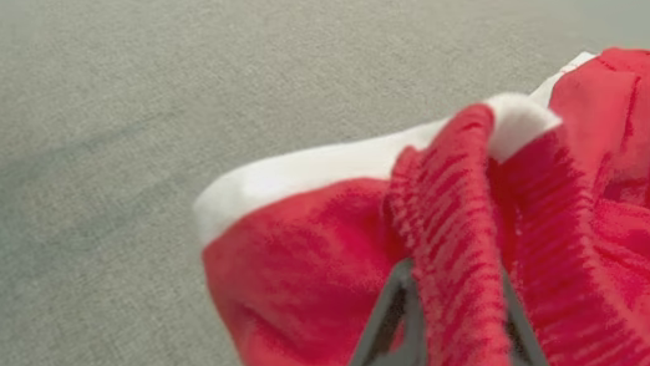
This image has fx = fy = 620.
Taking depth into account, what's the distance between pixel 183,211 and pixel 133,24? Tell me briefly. Somewhere around 20.1cm.
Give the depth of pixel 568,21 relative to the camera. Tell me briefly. Close to 43.1cm.
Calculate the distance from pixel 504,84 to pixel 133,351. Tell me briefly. 23.2cm or so.
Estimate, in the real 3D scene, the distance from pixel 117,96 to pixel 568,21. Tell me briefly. approx 30.2cm
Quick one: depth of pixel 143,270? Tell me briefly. 24.6cm.
